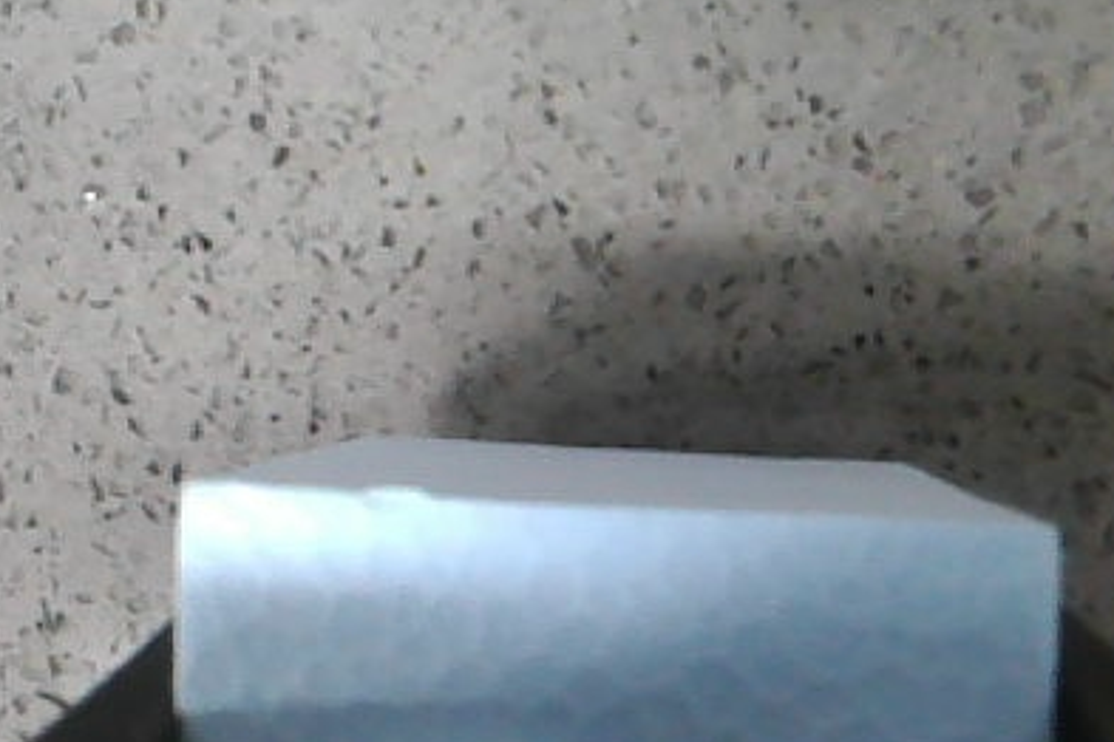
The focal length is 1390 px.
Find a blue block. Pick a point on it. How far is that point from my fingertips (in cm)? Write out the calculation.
Where the fingertips would meet: pixel (639, 678), depth ~ 11.7 cm
Blue block: pixel (559, 726), depth ~ 9.5 cm
Forward = object depth - fingertip depth = 9.5 - 11.7 = -2.2 cm
Right of the fingertips ~ -0.6 cm
Down from the fingertips ~ -0.3 cm
Total distance = sqrt(forward**2 + right**2 + down**2) = sqrt((-2.2)**2 + (-0.6)**2 + (-0.3)**2) = 2.3 cm
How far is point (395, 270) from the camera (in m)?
0.169
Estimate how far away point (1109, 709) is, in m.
0.088
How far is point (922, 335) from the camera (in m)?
0.161
